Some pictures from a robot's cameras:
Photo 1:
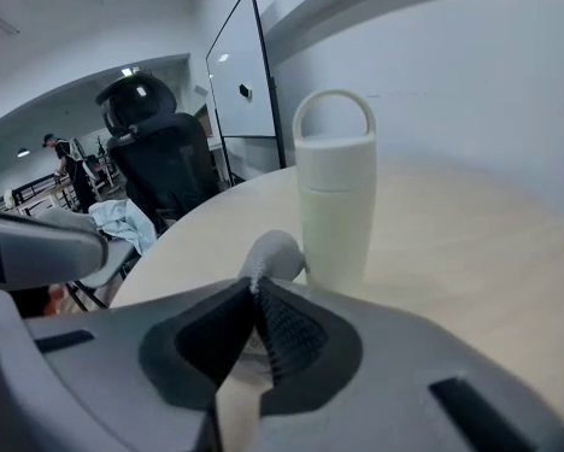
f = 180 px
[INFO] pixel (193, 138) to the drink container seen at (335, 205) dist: 0.46 meters
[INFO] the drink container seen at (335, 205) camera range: 0.12 meters
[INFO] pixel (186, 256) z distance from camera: 0.29 meters
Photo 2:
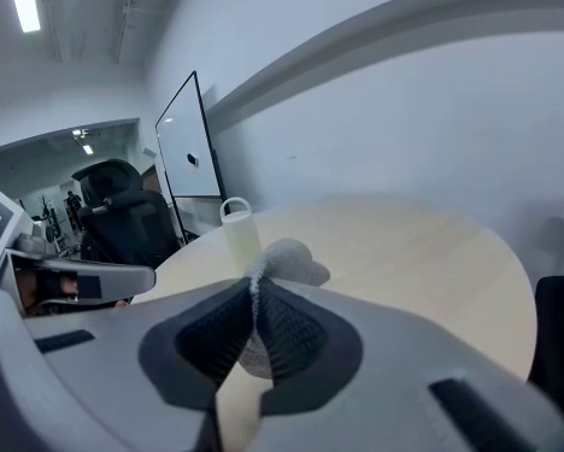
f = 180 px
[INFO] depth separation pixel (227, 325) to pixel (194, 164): 1.17 meters
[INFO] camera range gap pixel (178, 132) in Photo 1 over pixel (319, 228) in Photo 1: 0.26 meters
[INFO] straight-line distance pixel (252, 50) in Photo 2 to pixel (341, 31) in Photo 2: 0.48 meters
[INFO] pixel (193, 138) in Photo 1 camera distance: 0.42 meters
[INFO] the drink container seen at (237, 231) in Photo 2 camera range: 0.32 meters
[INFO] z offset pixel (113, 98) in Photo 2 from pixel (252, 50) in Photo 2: 0.96 meters
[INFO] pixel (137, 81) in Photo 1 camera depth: 0.30 meters
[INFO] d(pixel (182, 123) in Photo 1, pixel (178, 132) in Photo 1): 0.03 meters
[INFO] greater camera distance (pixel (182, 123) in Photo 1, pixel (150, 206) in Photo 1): pixel (150, 206) in Photo 1
